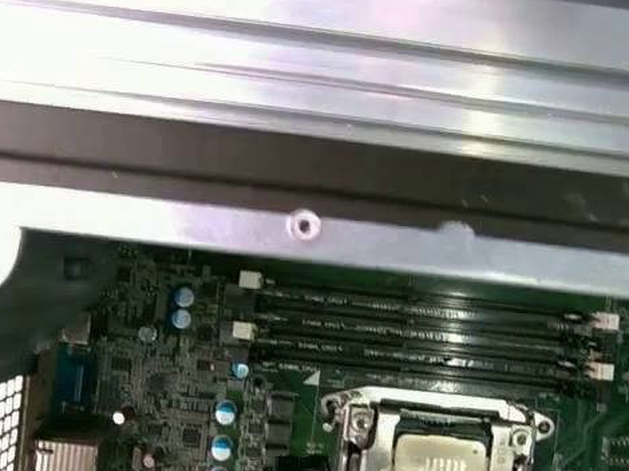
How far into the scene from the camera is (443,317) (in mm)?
234

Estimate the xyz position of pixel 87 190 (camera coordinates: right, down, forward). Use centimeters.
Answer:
(-3.3, -0.7, 7.6)

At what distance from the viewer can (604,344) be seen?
8.84 inches

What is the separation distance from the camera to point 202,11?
25.1 centimetres

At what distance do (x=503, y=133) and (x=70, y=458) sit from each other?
241 mm

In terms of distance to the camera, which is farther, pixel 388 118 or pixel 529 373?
pixel 388 118

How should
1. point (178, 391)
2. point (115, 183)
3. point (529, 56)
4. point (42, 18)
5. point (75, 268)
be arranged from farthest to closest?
point (529, 56) → point (42, 18) → point (178, 391) → point (75, 268) → point (115, 183)

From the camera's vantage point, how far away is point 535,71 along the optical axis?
272mm

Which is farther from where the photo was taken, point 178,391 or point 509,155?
point 509,155

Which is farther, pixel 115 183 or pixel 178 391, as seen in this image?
pixel 178 391

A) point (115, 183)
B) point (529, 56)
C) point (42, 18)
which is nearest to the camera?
point (115, 183)

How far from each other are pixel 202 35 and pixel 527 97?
160 millimetres

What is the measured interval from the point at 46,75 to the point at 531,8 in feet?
0.767

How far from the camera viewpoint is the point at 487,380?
233 millimetres

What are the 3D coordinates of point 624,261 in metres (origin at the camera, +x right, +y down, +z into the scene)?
(0.047, 0.004, 0.085)

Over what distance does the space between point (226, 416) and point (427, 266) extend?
0.158 metres

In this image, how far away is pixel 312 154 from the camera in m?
0.080

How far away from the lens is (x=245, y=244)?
7.9cm

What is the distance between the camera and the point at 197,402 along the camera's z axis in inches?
8.67

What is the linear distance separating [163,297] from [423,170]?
0.546 ft

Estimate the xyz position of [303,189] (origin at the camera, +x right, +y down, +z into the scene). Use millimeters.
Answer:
(-2, -7, 80)

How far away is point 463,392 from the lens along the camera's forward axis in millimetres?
232

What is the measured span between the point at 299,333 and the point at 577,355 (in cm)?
11.9
